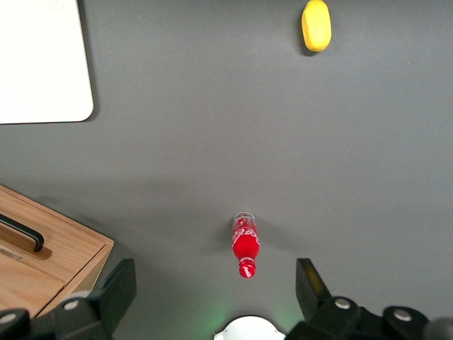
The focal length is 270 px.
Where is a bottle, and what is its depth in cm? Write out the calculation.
Pixel: (245, 242)
Edges: (232, 245), (259, 245)
Apparent size = 259 - 232 = 27 px
Actual size ~ 5.1 cm
Depth = focal length * actual size / apparent size = 270 * 5.1 / 27 = 51.0 cm
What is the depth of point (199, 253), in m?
0.648
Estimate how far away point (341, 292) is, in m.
0.677
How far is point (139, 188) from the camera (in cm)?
60.4
